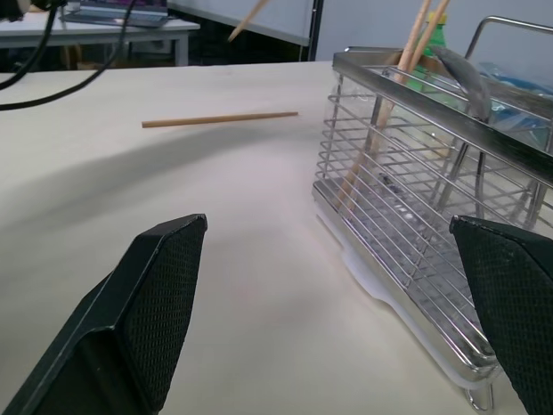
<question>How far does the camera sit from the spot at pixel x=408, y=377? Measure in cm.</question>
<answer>Looks like 20.1 cm.</answer>
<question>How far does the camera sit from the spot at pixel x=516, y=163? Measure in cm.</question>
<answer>Looks like 14.0 cm.</answer>
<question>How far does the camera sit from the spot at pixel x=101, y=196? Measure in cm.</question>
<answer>Looks like 31.8 cm.</answer>
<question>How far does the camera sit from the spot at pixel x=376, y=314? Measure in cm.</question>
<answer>Looks like 23.7 cm.</answer>
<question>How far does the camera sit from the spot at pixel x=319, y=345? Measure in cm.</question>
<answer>Looks like 21.3 cm.</answer>
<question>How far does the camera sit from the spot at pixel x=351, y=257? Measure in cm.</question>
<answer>Looks like 27.3 cm.</answer>
